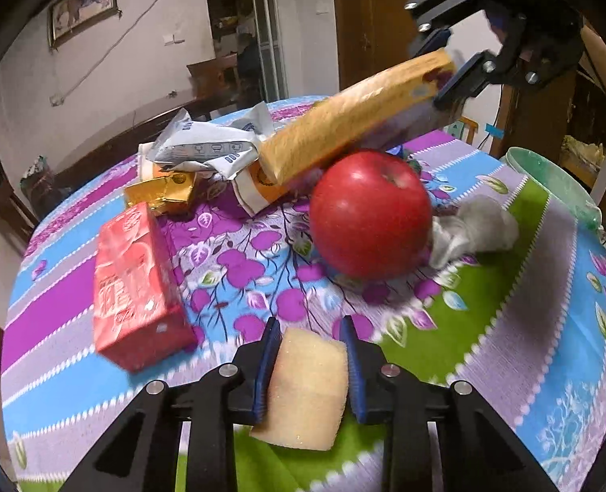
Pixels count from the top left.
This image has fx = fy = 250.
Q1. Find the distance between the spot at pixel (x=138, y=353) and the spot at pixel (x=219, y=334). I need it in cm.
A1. 5.2 centimeters

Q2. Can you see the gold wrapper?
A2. yes

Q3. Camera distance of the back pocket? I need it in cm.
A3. I don't see any back pocket in this image.

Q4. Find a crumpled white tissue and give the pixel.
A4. (x=474, y=232)

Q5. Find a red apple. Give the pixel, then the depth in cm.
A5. (x=370, y=216), 11.7 centimeters

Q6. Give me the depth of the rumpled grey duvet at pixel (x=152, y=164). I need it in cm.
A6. The camera can't see the rumpled grey duvet from here.

